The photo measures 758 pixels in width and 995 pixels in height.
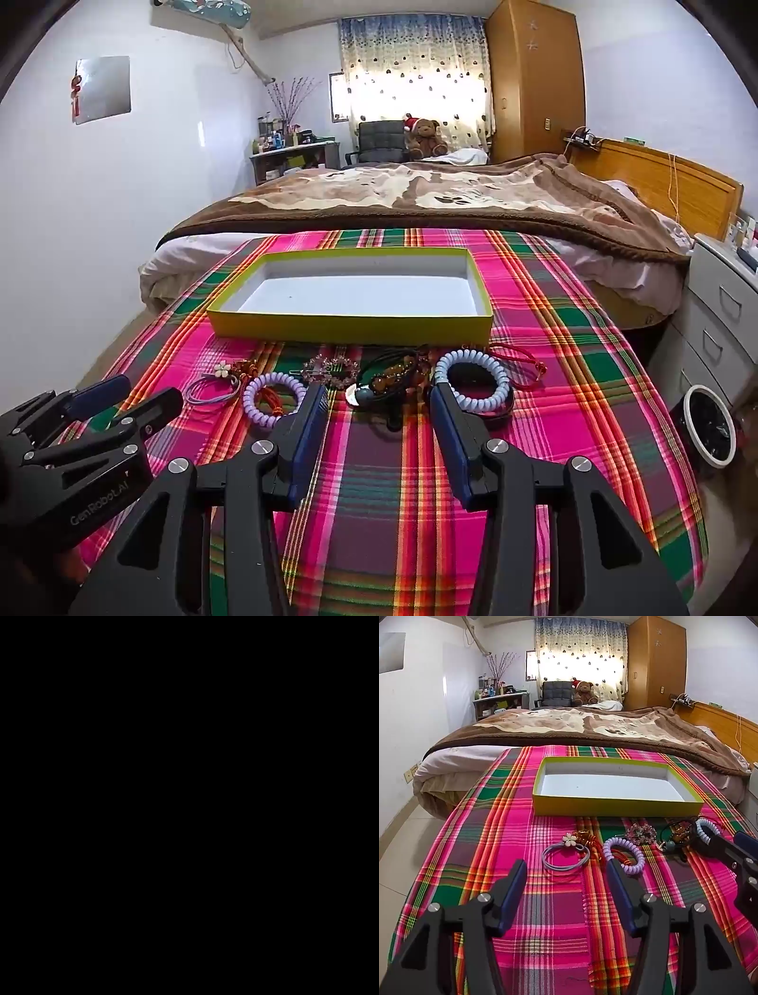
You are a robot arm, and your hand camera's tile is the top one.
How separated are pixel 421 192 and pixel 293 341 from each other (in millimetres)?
1014

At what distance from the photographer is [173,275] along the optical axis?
693 mm

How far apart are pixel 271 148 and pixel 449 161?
5.218 feet

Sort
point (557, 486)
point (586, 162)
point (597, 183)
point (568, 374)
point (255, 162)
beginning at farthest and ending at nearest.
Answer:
point (255, 162) > point (586, 162) > point (597, 183) > point (568, 374) > point (557, 486)

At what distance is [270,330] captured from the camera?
266 millimetres

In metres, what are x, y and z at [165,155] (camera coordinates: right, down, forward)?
(-1.282, -0.986, 1.205)

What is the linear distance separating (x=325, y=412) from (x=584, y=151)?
2.20 m

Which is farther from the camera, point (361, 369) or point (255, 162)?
point (255, 162)

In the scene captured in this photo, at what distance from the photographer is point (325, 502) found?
147 millimetres

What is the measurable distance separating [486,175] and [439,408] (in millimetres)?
1728

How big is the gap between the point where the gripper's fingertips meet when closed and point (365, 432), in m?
0.07

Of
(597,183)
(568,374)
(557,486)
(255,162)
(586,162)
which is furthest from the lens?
(255,162)

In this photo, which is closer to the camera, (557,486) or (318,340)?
(557,486)

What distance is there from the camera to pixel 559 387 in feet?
0.66

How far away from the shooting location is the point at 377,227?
0.65m

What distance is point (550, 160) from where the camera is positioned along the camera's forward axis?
1398mm

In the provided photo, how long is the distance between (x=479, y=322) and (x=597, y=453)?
5.74 inches

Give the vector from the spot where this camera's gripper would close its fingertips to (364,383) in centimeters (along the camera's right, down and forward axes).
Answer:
(-1.1, 1.5, 9.7)

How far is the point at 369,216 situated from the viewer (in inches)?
25.59

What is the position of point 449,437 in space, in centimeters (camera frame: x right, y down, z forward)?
(2.3, 3.9, 8.8)

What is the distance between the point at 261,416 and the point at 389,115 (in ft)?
9.38

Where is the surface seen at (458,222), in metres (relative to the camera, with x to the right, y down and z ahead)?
(0.182, -0.216, 0.613)

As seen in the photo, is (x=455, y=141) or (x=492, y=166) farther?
(x=455, y=141)

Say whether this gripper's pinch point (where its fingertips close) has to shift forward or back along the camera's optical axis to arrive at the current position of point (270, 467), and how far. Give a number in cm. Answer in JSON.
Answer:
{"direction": "back", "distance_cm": 5.8}

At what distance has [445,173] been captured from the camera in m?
1.54

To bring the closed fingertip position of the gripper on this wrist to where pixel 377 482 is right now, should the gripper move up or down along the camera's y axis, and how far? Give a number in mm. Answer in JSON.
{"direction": "down", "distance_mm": 63}

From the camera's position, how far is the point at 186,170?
144.0cm
